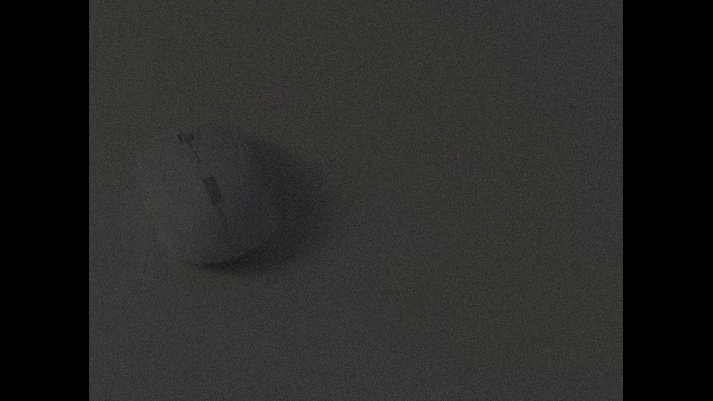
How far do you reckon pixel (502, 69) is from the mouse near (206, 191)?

19.3 centimeters.

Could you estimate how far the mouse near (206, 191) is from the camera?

47.1 centimeters.

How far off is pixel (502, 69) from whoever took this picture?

56.7 centimeters.

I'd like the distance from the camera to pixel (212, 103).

54.9 centimeters.

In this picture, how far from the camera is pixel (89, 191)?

50.7 centimeters.

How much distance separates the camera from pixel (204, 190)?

47.1 centimeters.

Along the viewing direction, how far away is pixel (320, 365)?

43.8 centimeters.

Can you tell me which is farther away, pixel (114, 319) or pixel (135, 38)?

Pixel (135, 38).

